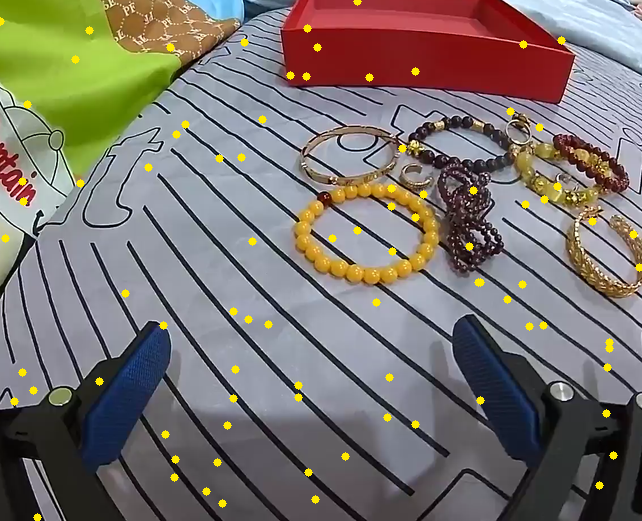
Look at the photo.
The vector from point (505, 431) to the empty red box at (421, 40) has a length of 24.0 centimeters.
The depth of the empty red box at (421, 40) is 20.4 centimeters.
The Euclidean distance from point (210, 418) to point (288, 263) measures 7.6 centimeters.
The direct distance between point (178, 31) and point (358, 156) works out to 28.8 centimeters.
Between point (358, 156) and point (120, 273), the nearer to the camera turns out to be point (120, 273).
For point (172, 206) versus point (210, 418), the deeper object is point (172, 206).
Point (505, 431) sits 7.4 centimeters from the camera.
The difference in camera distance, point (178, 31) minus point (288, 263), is 14.9 centimeters.
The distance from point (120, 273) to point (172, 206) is 4.8 centimeters.
